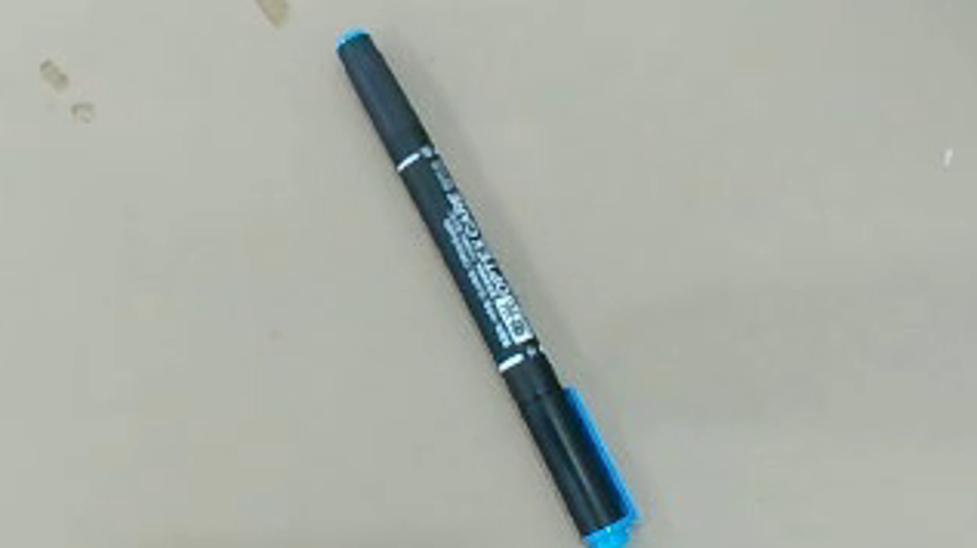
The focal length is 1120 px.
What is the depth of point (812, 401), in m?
0.237
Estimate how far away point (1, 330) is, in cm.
26.6
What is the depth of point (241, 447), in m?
0.254
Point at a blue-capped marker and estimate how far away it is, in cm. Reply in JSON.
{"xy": [553, 407], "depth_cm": 23.7}
